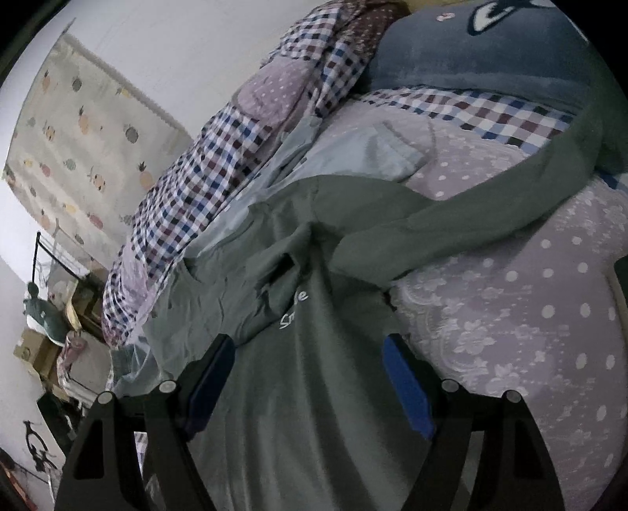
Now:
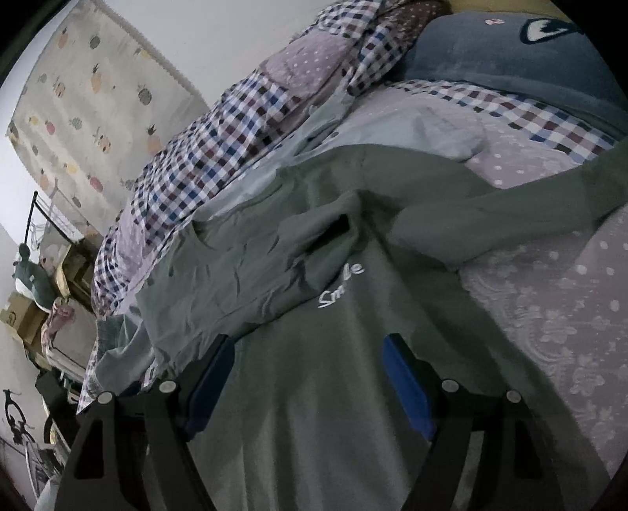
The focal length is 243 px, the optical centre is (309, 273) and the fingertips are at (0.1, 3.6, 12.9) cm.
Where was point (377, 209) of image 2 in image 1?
[328, 237]
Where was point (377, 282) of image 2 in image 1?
[318, 307]
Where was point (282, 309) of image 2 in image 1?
[252, 332]
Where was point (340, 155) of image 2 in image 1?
[299, 188]
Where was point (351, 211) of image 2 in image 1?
[300, 245]
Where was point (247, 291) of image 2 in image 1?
[229, 317]
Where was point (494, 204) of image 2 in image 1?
[424, 222]
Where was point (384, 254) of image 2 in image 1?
[323, 282]
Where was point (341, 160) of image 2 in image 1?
[300, 193]
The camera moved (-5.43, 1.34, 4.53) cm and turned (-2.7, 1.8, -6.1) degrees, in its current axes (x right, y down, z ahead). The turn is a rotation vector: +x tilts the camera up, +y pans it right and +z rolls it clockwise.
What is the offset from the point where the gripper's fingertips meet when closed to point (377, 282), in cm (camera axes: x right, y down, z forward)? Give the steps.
In image 1: (318, 307)
Lens distortion: small
Without the rotation = (318, 307) rotated by (2.7, -1.8, 6.1) degrees = (307, 296)
Shift in x = 307 - 377 = -70 px
Pixels from centre = 307 - 309 = -2 px
Depth = (focal length * move right - pixels from centre * move ahead) / shift = (243 * (-5.43) - (-2) * 4.53) / (-70) = (-1319.49 - (-9.06)) / (-70) = -1310.43 / (-70) = 18.7 cm
Right of the camera: about 5.4 cm
Down from the camera: about 0.8 cm
From the fingertips = (right, down, depth) - fingertips = (5.4, 0.8, 18.7) - (0.1, 3.6, 12.9) = (5.3, -2.8, 5.8) cm
Between the fingers? no
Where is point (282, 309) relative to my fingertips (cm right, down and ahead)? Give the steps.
In image 1: (252, 332)
Lens distortion: small
Without the rotation = (252, 332) rotated by (2.7, -1.8, 6.1) degrees = (239, 314)
Shift in x = 239 - 282 = -43 px
Pixels from centre = 239 - 309 = -70 px
Depth = (focal length * move right - pixels from centre * move ahead) / shift = (243 * (-5.43) - (-70) * 4.53) / (-43) = (-1319.49 - (-317.1)) / (-43) = -1002.39 / (-43) = 23.3 cm
Right of the camera = (x - centre x) * depth / focal length = (282 - 309) * 23.3 / 243 = -2.6 cm
Down from the camera = (y - centre y) * depth / focal length = (309 - 273) * 23.3 / 243 = 3.5 cm
From the fingertips = (right, down, depth) - fingertips = (-2.6, 3.5, 23.3) - (0.1, 3.6, 12.9) = (-2.7, -0.1, 10.4) cm
Between the fingers? no
